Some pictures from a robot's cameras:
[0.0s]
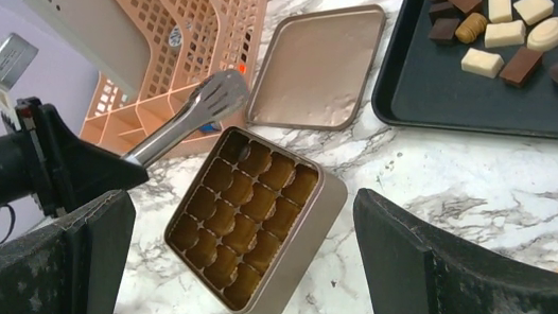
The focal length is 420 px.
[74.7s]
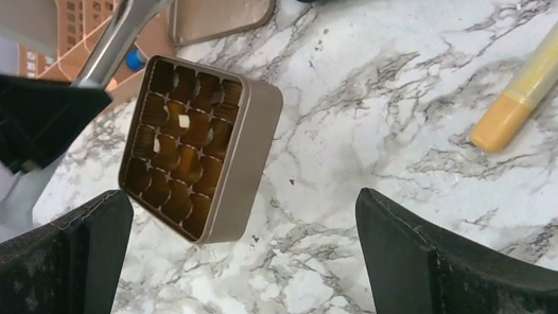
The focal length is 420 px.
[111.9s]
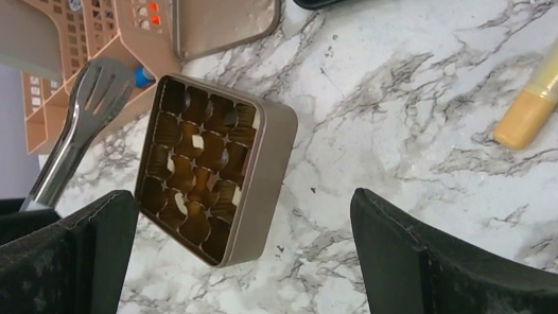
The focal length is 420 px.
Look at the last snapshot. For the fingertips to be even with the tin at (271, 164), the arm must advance 0.183 metres.
